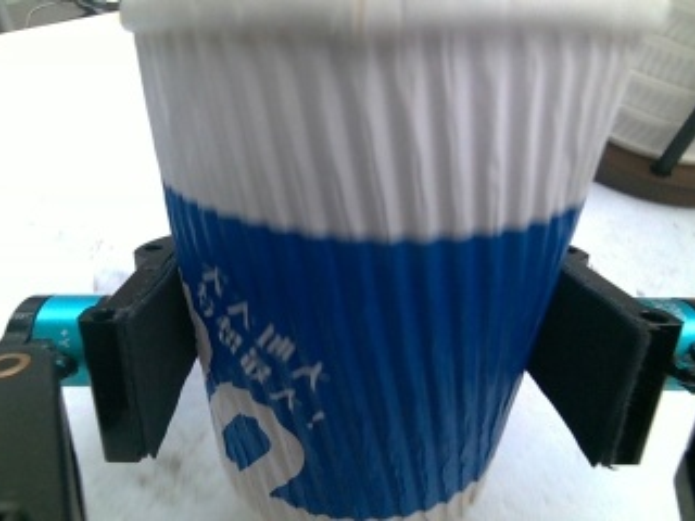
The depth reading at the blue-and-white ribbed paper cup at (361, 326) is 2.5 in.
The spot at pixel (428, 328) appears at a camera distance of 2.5 in.
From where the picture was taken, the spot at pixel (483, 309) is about 2.6 in away.
